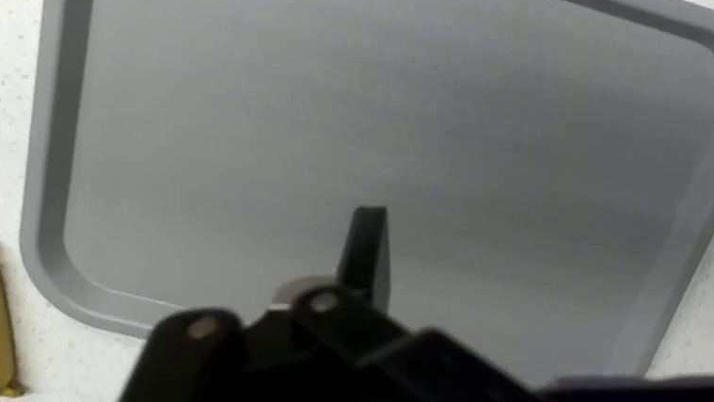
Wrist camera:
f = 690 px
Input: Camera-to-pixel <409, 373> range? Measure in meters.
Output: approx. 0.089 m
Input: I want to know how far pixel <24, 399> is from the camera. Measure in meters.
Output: approx. 0.531 m
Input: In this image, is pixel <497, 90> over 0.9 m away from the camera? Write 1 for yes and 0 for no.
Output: 0
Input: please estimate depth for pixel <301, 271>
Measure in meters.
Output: approx. 0.465 m
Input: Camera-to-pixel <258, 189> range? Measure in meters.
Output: approx. 0.443 m
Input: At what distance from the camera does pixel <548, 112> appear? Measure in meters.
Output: approx. 0.404 m
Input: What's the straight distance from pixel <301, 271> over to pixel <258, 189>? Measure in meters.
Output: approx. 0.063 m
